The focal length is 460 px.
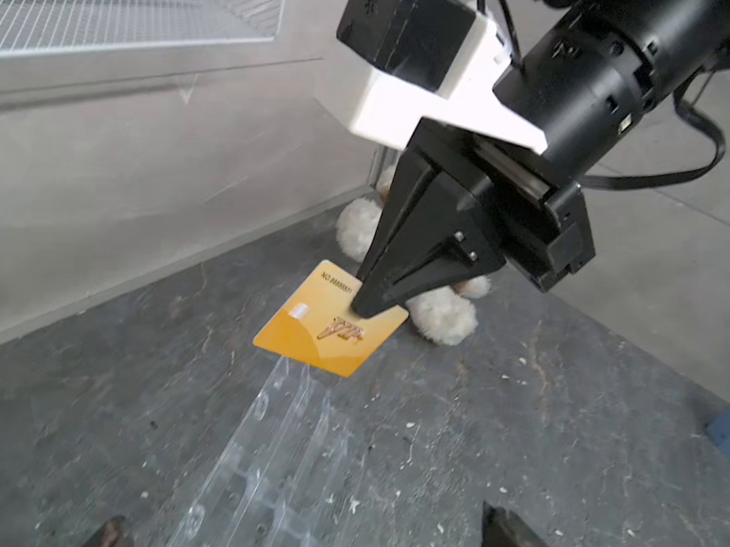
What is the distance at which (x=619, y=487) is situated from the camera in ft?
1.676

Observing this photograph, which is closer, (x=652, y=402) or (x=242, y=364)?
(x=242, y=364)

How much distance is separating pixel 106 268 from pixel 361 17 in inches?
19.64

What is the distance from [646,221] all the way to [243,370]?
60.4 centimetres

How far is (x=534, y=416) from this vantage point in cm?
55.7

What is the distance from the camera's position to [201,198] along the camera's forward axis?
0.598 metres

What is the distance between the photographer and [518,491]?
0.473 meters

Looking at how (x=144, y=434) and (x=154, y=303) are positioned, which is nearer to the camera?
(x=144, y=434)

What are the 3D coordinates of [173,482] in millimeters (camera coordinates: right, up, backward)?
(-171, -174, -380)

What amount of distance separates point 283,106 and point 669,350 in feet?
2.180

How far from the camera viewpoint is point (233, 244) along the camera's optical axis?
0.662 m

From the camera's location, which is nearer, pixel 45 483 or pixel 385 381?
pixel 45 483

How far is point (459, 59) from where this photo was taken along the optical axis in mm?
157

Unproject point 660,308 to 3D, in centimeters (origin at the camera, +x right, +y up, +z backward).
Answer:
(43.0, -5.1, -73.4)

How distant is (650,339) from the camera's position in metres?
0.753

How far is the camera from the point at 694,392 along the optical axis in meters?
0.667

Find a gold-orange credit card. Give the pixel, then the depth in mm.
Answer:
(323, 334), 241 mm

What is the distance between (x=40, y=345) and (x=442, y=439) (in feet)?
1.443
